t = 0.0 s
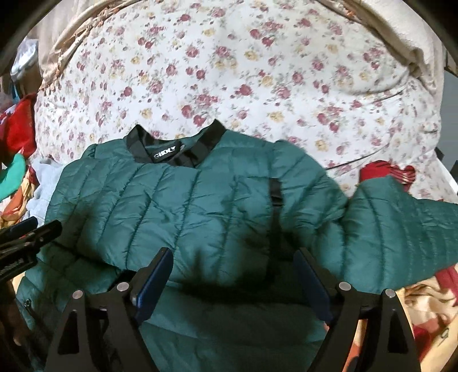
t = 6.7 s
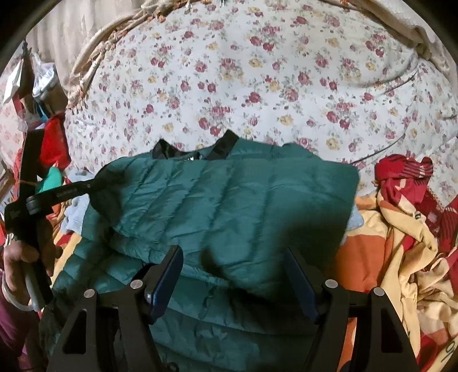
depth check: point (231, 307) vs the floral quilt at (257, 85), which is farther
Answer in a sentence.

That would be the floral quilt at (257, 85).

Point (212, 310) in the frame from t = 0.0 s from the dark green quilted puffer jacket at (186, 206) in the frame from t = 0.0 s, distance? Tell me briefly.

Estimated: 11.5 centimetres.

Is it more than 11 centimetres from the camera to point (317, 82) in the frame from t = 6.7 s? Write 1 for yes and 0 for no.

1

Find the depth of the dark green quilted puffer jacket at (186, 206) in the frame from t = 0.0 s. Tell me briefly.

Estimated at 19.5 centimetres.

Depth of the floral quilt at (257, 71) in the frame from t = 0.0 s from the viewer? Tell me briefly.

Roughly 26.9 centimetres from the viewpoint.

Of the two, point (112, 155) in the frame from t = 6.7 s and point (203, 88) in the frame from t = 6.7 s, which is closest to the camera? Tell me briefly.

Going with point (203, 88) in the frame from t = 6.7 s.

